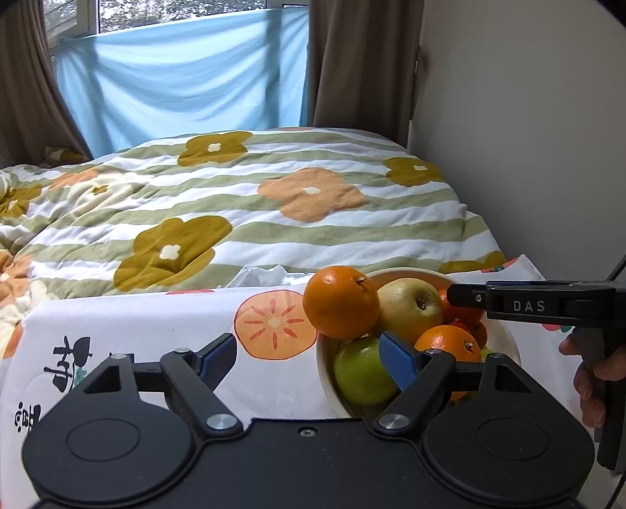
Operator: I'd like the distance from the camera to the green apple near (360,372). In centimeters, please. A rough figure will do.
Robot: Approximately 20 cm
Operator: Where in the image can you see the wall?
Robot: (528,137)
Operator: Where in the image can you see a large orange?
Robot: (340,302)
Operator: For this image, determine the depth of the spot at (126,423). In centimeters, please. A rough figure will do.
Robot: Approximately 5 cm
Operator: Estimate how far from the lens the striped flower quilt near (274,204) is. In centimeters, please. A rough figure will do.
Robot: Approximately 74 cm
